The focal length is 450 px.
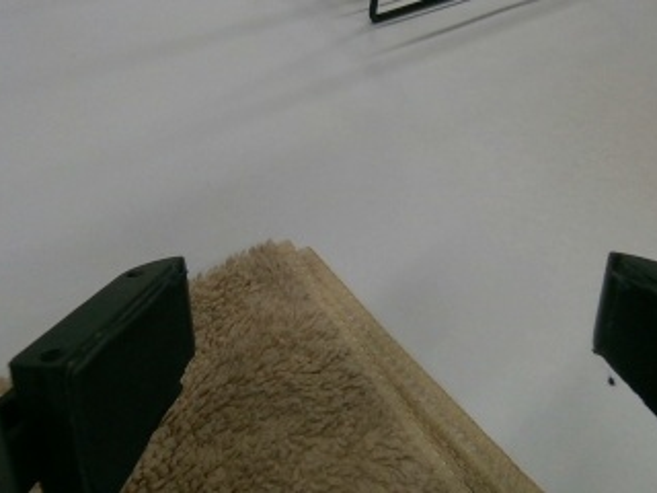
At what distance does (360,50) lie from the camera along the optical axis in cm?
24.1

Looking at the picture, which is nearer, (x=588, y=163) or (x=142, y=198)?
(x=142, y=198)

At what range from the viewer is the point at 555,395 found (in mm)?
142

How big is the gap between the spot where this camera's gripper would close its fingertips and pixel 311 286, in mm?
48

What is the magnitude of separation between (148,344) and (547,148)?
202mm

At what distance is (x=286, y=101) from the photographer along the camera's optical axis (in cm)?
21.1

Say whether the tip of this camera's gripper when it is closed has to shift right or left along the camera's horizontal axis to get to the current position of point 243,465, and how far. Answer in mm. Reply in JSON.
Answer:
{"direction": "left", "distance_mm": 34}

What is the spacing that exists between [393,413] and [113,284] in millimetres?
77

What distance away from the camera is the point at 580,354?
0.15 m

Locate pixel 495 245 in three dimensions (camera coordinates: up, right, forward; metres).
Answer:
(0.000, 0.067, 0.174)

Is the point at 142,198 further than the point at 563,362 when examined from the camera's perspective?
Yes

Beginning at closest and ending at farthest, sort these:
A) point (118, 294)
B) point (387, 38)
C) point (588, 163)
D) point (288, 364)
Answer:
point (118, 294) → point (288, 364) → point (588, 163) → point (387, 38)

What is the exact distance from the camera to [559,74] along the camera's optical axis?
24.7cm

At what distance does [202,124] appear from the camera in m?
0.20

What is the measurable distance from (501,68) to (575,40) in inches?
2.78

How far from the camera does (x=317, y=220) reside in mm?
173

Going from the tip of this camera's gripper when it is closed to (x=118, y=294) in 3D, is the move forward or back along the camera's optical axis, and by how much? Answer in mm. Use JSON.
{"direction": "back", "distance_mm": 38}

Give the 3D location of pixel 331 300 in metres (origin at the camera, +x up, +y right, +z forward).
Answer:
(-0.019, 0.001, 0.153)

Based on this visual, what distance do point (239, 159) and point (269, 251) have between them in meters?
0.05

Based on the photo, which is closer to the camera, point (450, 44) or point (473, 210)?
point (473, 210)

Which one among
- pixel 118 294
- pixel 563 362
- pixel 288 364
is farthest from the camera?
pixel 563 362

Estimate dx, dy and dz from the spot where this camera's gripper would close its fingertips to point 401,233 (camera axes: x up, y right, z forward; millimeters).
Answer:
(13, 14, 61)

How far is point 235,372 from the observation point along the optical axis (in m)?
0.12

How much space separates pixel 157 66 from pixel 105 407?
0.19 metres

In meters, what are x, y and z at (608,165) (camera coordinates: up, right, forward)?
(0.039, 0.135, 0.208)

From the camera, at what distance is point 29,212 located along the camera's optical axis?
164 mm

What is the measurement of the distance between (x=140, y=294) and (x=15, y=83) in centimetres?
18.2
